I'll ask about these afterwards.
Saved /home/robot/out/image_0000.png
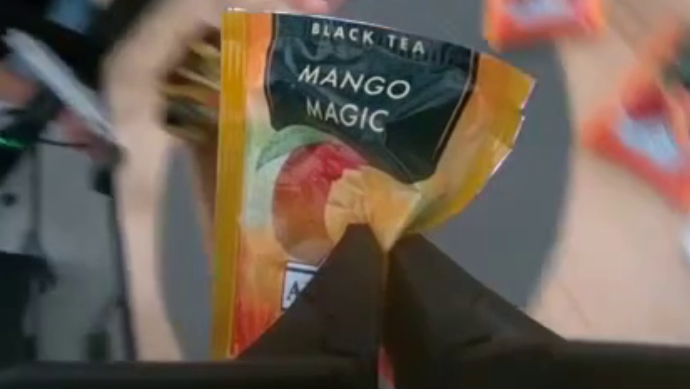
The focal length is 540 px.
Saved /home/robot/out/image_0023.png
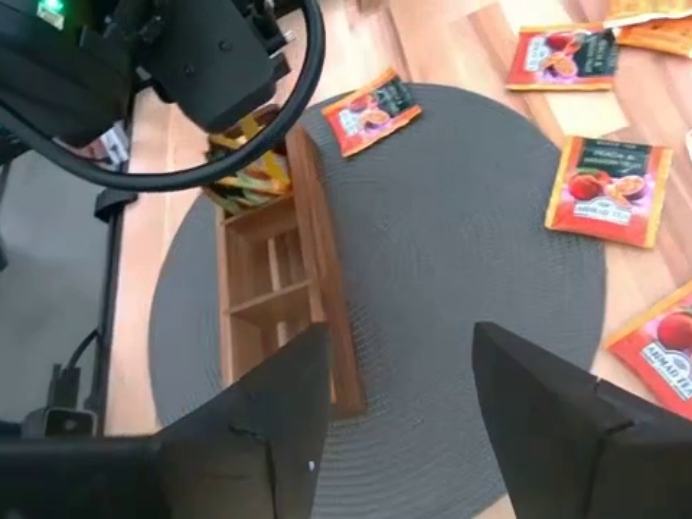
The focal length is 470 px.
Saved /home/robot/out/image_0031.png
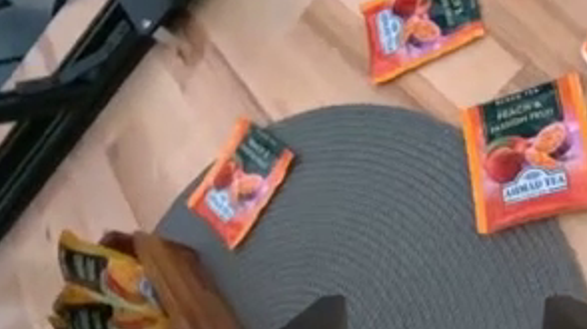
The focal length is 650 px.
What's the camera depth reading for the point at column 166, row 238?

19.2 inches.

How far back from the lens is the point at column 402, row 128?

15.2 inches.

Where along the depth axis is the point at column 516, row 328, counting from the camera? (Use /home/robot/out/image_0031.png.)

11.7 inches.

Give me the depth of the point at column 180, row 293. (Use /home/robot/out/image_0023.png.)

16.8 inches.

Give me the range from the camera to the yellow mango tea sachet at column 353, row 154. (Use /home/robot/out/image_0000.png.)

4.4 inches.

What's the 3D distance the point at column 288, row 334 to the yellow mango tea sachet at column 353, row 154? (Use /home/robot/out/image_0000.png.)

2.1 inches.

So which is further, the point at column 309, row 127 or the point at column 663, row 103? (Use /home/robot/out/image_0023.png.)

The point at column 309, row 127.

